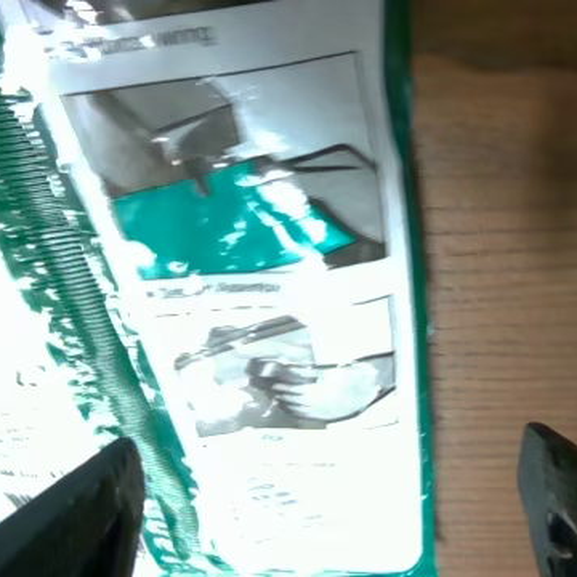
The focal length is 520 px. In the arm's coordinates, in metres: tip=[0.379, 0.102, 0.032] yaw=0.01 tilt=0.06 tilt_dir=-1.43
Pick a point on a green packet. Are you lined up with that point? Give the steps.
Green packet: pixel (172, 133)
Spot straight below the gripper: (318, 380)
Gap right in the image ≈ -0.025 m
Gap up in the image ≈ 0.056 m
Image right, in the arm's axes = (cos(yaw), sin(yaw)) = (cos(0.01), sin(0.01)) = (1.000, 0.010)
Image up, in the arm's axes = (-sin(yaw), cos(yaw)) = (-0.010, 1.000)
Move = gap right × image right + gap up × image up = -0.025 × (1.000, 0.010) + 0.056 × (-0.010, 1.000) = (-0.026, 0.056) m
New position = tip + move = (0.379, 0.102) + (-0.026, 0.056) = (0.353, 0.158) m
Length of the move = √((-0.026)² + 0.056²) = 0.062 m
Lined up (within 0.02 m)? 0.062 ≥ 0.02, so no
